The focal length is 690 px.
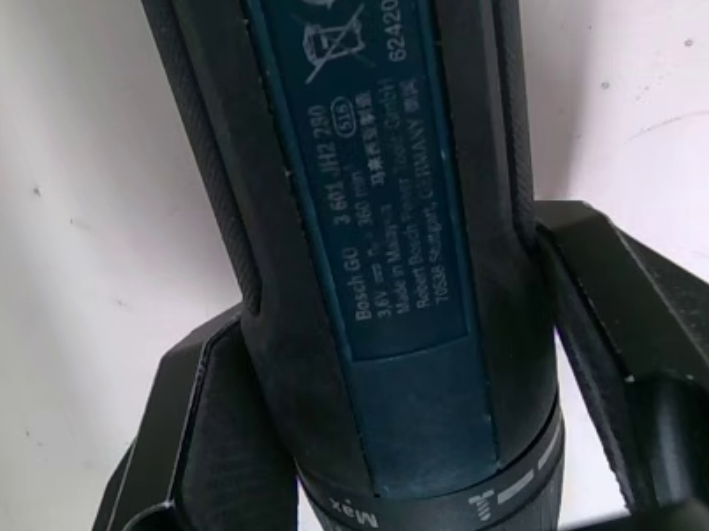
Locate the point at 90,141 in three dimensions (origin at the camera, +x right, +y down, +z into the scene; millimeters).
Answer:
(-36, -17, 92)

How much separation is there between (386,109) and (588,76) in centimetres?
4.8

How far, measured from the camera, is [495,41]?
0.065 meters

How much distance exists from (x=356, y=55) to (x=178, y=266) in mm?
50

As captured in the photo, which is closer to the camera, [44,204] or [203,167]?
[203,167]

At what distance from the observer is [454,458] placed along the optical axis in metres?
0.086

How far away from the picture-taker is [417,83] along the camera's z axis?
0.063 metres

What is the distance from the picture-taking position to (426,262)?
0.233 ft

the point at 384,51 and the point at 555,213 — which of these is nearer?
the point at 384,51

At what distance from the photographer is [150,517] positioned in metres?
0.066

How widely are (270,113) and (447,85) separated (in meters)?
0.017

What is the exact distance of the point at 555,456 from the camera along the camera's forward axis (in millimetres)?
97

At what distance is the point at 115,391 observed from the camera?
4.73 inches

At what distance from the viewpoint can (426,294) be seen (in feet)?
0.239

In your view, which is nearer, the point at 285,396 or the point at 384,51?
the point at 384,51

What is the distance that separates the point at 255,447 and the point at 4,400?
65 millimetres

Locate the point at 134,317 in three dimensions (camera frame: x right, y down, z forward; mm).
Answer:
(-35, 8, 108)

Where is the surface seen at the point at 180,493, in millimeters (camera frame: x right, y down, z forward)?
(-17, 22, 67)

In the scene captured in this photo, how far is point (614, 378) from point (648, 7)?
0.186 ft

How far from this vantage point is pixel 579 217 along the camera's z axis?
84 mm

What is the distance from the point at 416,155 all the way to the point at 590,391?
3.1 centimetres
